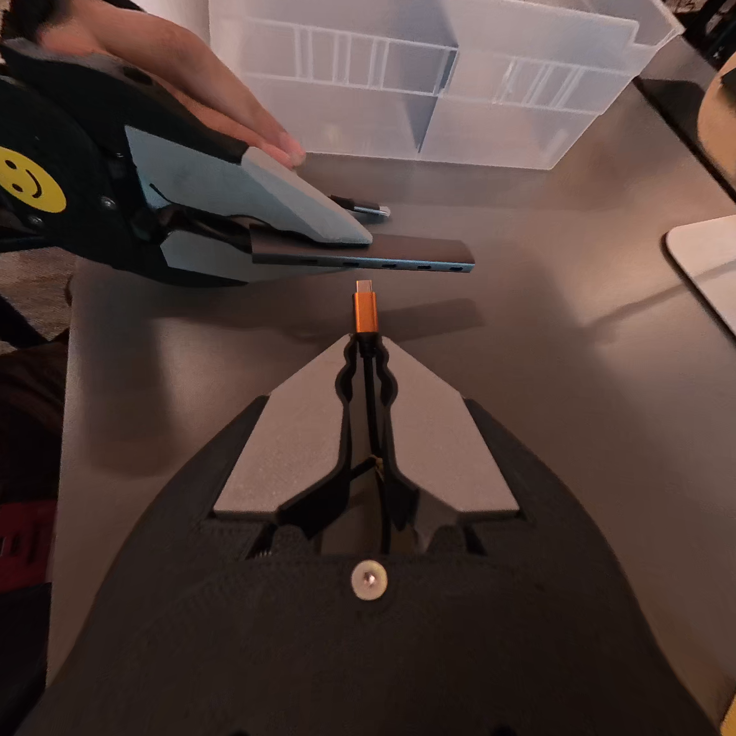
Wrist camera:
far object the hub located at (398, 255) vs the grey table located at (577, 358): grey table
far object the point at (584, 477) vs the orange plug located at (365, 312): point at (584, 477)
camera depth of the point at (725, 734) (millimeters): 146
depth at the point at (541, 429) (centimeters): 19.3
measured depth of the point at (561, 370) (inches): 8.3
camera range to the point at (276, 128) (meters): 0.144
